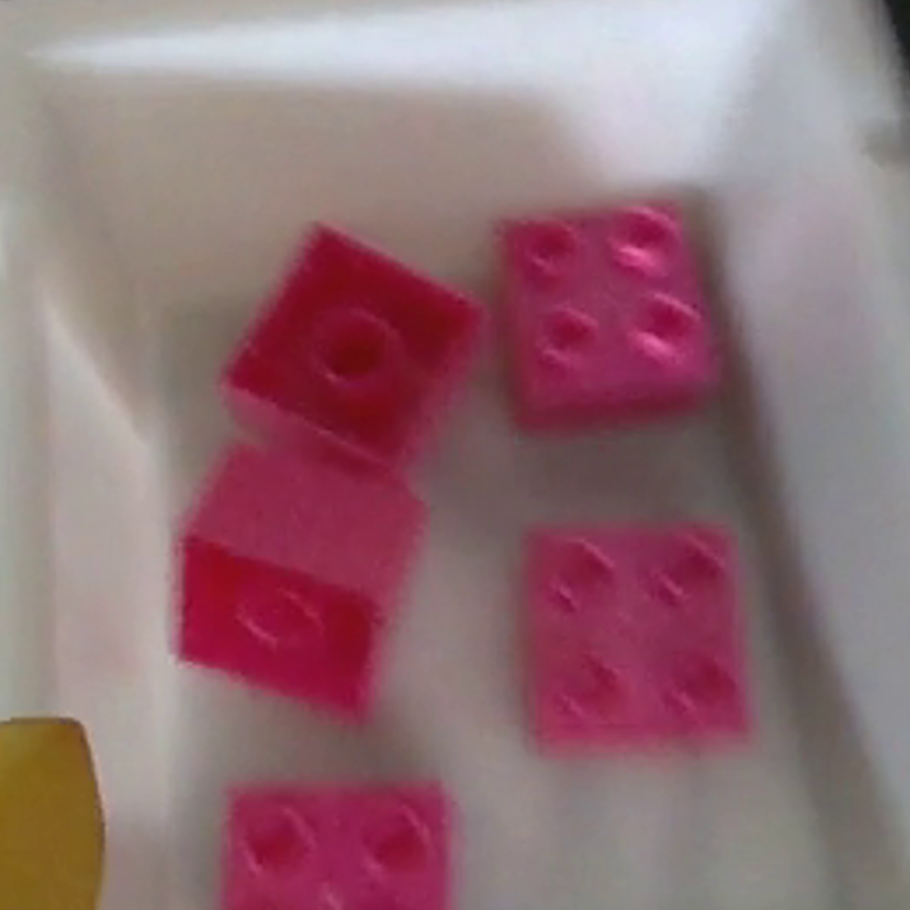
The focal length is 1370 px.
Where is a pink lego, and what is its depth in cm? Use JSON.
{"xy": [631, 607], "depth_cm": 20.3}
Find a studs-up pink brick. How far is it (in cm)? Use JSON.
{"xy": [334, 873], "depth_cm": 18.6}
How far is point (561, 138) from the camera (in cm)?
20.9
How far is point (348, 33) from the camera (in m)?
0.179
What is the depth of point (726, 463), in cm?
23.0
